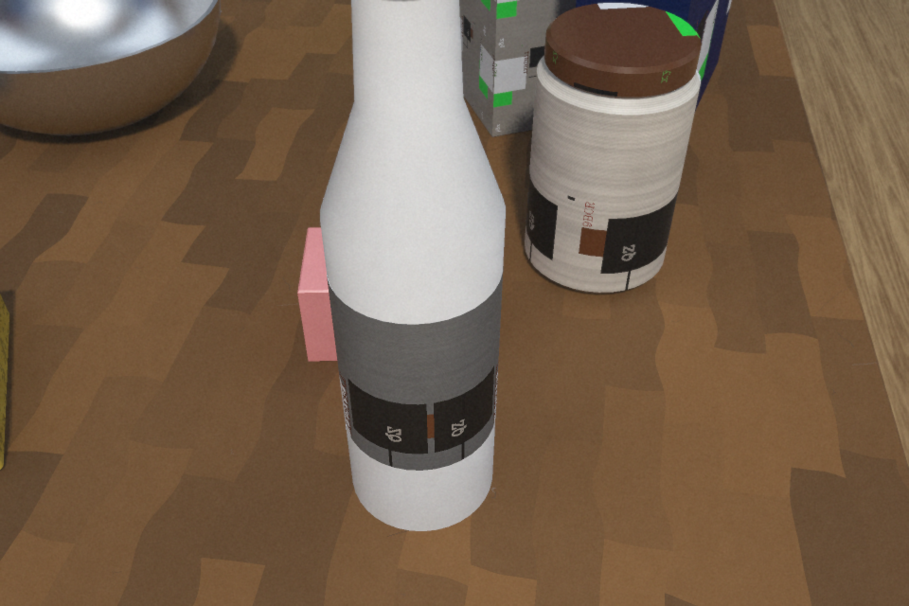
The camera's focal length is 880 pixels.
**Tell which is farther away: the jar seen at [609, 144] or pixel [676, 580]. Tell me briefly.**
That's the jar seen at [609, 144].

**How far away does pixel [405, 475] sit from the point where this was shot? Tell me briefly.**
Roughly 33.1 cm.

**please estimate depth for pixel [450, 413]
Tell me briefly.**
Pixel [450, 413] sits about 31.0 cm away.

